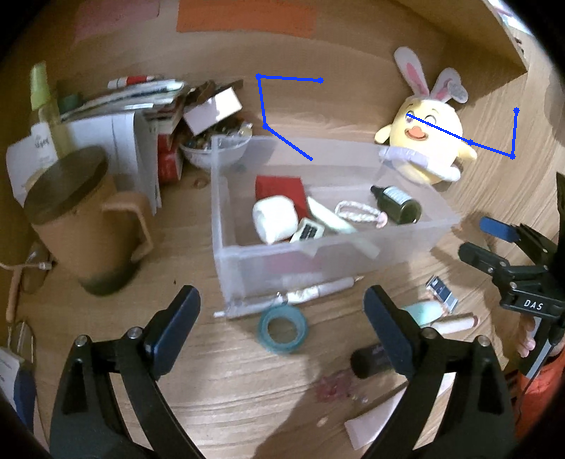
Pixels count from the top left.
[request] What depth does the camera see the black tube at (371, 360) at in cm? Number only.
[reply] 13.0
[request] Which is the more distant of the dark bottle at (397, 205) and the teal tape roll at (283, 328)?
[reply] dark bottle
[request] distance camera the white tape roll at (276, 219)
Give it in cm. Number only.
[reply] 17.5
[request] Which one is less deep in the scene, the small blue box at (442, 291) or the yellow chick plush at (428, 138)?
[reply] small blue box
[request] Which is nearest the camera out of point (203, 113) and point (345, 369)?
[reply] point (345, 369)
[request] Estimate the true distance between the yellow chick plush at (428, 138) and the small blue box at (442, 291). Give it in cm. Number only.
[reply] 25.8
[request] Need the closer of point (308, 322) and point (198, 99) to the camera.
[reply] point (308, 322)
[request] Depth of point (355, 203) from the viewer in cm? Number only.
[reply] 28.1
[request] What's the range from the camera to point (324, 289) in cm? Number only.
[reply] 18.9
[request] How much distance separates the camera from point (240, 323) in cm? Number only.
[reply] 16.7
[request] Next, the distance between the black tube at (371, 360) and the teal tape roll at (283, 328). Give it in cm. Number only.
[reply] 7.8
